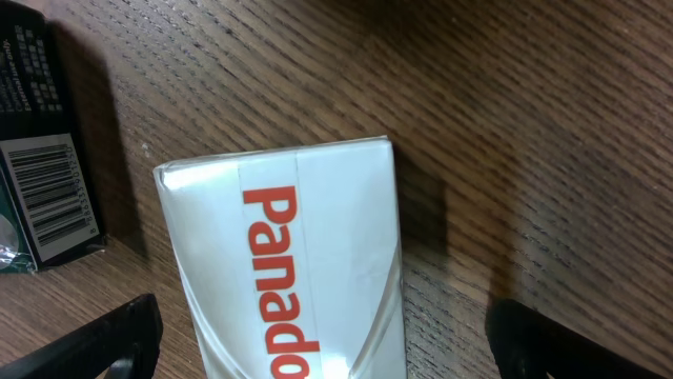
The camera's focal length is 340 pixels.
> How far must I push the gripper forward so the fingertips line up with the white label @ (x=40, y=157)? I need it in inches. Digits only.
0.3
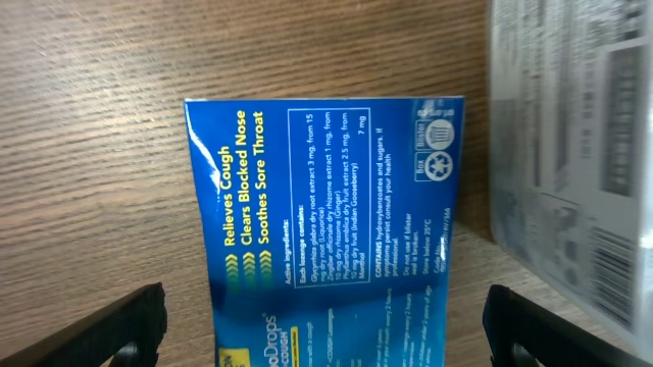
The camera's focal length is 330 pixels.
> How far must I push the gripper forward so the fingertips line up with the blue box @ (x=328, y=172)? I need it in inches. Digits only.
0.7
